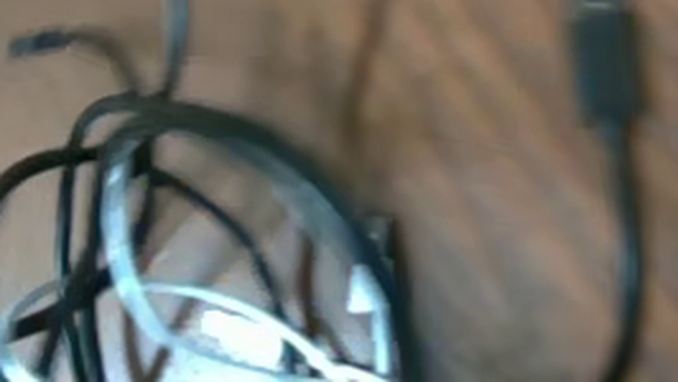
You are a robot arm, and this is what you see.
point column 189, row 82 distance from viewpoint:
0.268 m
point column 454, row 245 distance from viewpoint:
0.226 m
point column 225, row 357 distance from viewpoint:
0.244 m
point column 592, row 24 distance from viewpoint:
0.226 m
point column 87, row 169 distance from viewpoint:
0.277 m
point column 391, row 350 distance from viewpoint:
0.223 m
